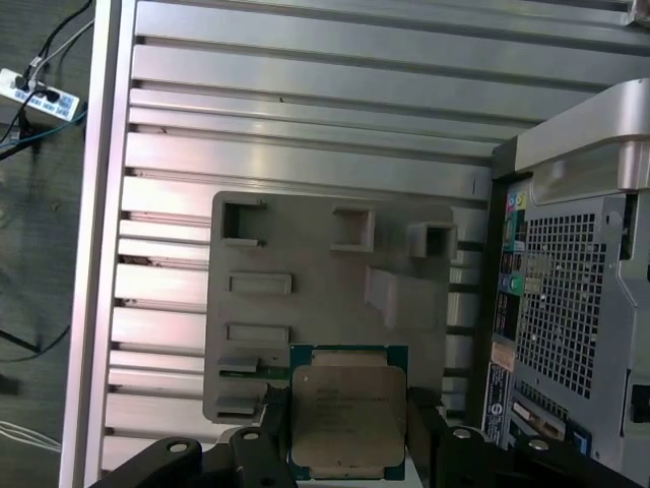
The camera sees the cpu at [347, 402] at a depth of 5.9 inches.
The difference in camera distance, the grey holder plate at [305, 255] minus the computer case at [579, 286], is 4.2 inches.
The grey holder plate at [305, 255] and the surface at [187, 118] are 6.4 inches apart.
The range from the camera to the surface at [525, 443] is 4.2 inches.
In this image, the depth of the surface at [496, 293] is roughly 14.1 inches.
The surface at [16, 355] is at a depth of 45.8 inches.
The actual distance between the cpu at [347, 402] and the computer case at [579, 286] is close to 7.4 inches.
